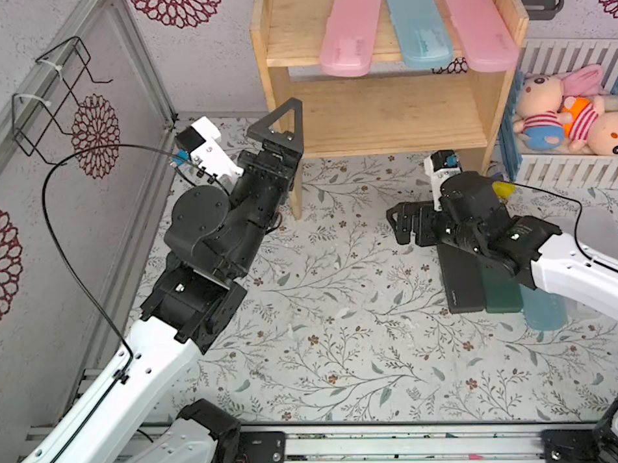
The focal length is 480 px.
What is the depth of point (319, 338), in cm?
88.1
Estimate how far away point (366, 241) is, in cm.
101.2
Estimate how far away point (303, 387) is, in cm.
82.8
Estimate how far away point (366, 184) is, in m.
1.106
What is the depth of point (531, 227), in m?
0.613
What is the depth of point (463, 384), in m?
0.832
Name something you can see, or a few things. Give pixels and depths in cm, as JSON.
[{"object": "cartoon boy plush doll", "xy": [590, 129], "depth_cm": 105.1}, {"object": "pink rabbit plush doll", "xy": [540, 125], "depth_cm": 107.0}]
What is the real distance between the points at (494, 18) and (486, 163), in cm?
29.5
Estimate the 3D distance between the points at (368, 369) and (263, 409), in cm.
18.6
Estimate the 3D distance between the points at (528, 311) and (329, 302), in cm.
37.3
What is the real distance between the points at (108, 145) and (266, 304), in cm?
47.8
